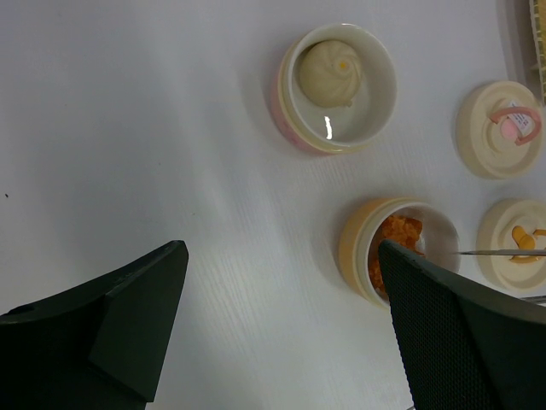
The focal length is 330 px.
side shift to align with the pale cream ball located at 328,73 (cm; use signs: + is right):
+4.3
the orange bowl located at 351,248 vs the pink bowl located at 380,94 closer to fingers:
orange bowl
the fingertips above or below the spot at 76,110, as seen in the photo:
below
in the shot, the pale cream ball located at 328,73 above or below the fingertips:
above
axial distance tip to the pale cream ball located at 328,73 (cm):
19.8
